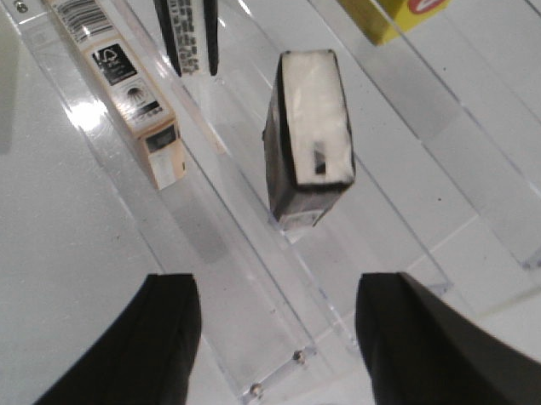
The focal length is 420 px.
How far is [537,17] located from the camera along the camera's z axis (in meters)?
0.391

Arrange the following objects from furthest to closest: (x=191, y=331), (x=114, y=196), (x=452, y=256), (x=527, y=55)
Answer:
(x=527, y=55)
(x=452, y=256)
(x=114, y=196)
(x=191, y=331)

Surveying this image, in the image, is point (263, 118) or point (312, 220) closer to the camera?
point (312, 220)

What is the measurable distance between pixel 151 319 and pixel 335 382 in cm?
21.0

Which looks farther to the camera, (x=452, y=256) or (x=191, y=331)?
(x=452, y=256)

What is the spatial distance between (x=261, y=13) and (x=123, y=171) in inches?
6.91

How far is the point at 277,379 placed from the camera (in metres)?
0.269

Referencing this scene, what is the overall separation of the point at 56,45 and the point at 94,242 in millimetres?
154

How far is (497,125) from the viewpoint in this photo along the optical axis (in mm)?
348

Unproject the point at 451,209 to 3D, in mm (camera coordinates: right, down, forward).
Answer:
(137, 5, 320)

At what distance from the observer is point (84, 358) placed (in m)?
0.083

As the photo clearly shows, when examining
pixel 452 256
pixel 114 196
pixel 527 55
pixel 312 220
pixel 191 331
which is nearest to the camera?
pixel 191 331

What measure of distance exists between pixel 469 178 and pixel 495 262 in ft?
0.215

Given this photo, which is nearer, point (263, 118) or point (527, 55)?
point (263, 118)

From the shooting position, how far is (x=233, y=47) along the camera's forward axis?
33.4cm

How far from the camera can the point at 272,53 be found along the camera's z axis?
1.112 feet

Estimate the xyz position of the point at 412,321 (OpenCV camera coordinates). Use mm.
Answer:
(31, 26, 94)

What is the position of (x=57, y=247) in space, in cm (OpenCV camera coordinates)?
(-13.8, 2.9, 27.3)

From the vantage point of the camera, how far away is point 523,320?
30.2 cm

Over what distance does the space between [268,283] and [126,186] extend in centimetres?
11.9

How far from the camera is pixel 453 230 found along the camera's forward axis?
0.315 m

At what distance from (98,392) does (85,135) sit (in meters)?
0.256

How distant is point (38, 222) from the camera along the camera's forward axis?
0.276 m
